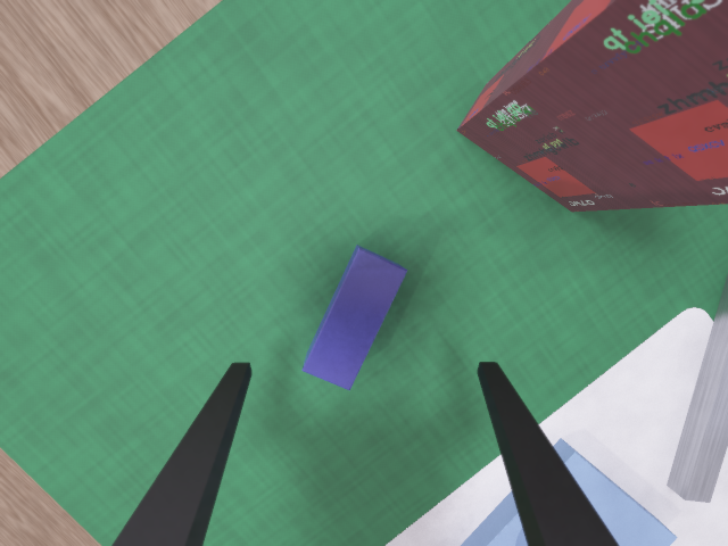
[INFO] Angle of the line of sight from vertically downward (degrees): 8°
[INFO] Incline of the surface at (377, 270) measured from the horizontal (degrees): 0°
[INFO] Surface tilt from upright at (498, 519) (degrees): 0°
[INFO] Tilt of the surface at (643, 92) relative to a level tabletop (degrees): 90°
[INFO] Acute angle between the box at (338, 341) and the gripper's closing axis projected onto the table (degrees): 65°
